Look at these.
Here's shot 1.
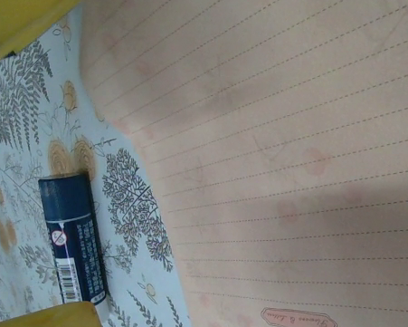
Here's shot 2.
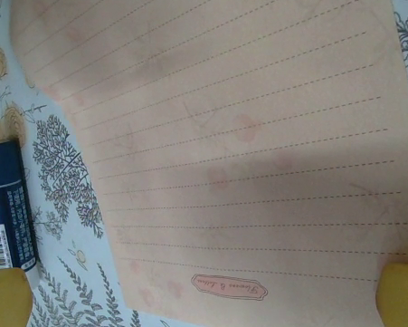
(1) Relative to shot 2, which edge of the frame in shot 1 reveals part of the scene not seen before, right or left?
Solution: left
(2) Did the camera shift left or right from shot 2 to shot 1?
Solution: left
